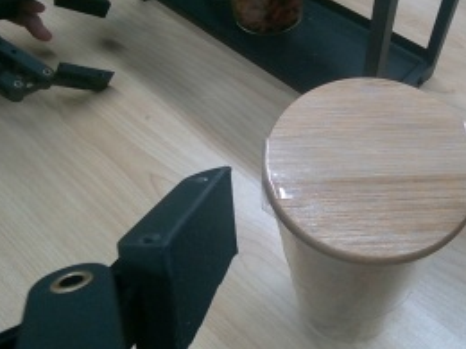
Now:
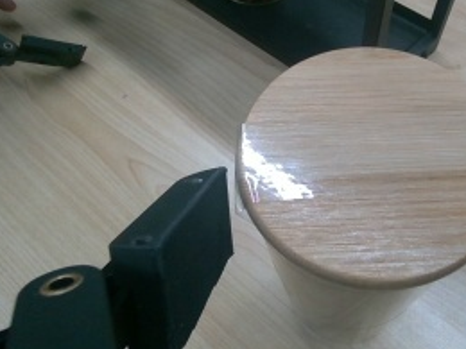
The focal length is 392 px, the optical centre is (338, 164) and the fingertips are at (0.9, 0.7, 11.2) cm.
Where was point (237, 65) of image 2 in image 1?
[250, 89]
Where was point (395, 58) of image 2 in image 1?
[390, 86]
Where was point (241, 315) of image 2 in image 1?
[252, 316]
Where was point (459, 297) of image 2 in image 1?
[453, 302]
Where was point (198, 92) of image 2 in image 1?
[213, 114]
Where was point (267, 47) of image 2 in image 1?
[278, 73]
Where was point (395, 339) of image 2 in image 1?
[393, 339]
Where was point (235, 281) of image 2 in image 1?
[247, 285]
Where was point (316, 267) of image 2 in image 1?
[325, 247]
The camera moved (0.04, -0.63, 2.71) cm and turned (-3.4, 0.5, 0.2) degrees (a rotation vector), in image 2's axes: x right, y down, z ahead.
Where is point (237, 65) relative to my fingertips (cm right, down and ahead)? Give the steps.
In image 1: (250, 89)
Lens distortion: small
With the camera's turn undone = (250, 89) rotated by (3.4, -0.5, -0.2) degrees = (245, 65)
Shift in x = 245 − 237 = 8 px, too small to triangulate
Estimated depth ≈ 34.3 cm
Right of the camera = (x − centre x) × depth ÷ focal length = (237 − 338) × 34.3 ÷ 392 = -8.8 cm
Down from the camera = (y − centre y) × depth ÷ focal length = (65 − 164) × 34.3 ÷ 392 = -8.7 cm
From the fingertips = (right, down, depth) − fingertips = (-8.8, -8.7, 34.3) − (0.9, 0.7, 11.2) = (-9.7, -9.4, 23.1) cm
Between the fingers? no
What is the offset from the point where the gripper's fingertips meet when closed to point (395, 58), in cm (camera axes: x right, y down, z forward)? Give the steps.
In image 1: (390, 86)
Lens distortion: small
With the camera's turn undone = (390, 86) rotated by (3.4, -0.5, -0.2) degrees = (387, 61)
Shift in x = 387 − 395 = -8 px, too small to triangulate
Estimated depth ≈ 13.7 cm
Right of the camera = (x − centre x) × depth ÷ focal length = (395 − 338) × 13.7 ÷ 392 = 2.0 cm
Down from the camera = (y − centre y) × depth ÷ focal length = (58 − 164) × 13.7 ÷ 392 = -3.7 cm
From the fingertips = (right, down, depth) − fingertips = (2.0, -3.7, 13.7) − (0.9, 0.7, 11.2) = (1.1, -4.4, 2.5) cm
Between the fingers? no
